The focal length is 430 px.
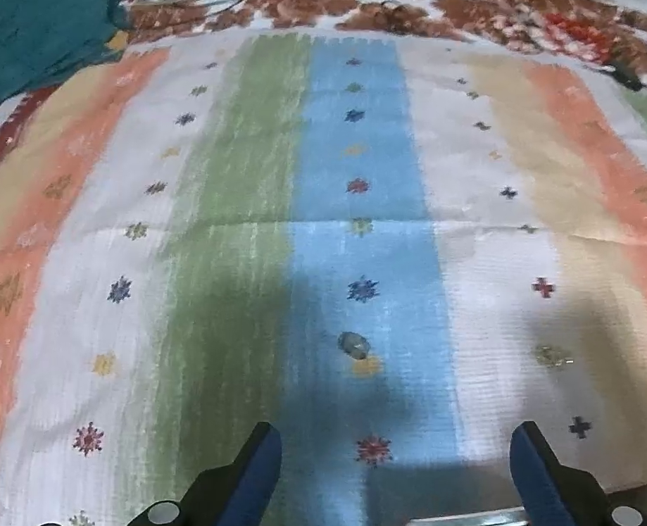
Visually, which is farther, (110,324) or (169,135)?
(169,135)

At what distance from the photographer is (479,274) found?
31.7cm

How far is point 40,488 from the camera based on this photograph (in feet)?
0.700

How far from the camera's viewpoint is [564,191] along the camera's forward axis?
387 millimetres

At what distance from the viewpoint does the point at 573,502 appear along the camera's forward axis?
6.9 cm

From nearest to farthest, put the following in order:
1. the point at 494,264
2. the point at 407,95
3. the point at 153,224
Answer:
the point at 494,264 < the point at 153,224 < the point at 407,95

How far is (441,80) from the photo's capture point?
0.518m

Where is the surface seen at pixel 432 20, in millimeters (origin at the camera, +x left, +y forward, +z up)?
(-167, 649, 427)

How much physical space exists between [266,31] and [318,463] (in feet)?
2.022

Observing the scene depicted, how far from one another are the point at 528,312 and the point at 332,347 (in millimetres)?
149

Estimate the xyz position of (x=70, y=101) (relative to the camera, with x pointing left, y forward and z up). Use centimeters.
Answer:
(36.4, 50.7, 23.6)

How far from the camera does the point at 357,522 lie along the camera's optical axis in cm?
21.2

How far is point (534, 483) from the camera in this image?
3.34 inches

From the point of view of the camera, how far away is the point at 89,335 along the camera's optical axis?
0.942 ft

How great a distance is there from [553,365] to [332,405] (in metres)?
0.159

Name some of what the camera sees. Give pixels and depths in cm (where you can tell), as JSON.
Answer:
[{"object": "striped cloth", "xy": [457, 175], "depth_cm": 39.3}, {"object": "teal cloth", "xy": [34, 13]}, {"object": "small silver ring", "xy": [353, 343]}]

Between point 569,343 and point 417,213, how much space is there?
0.537ft

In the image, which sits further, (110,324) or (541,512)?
(110,324)
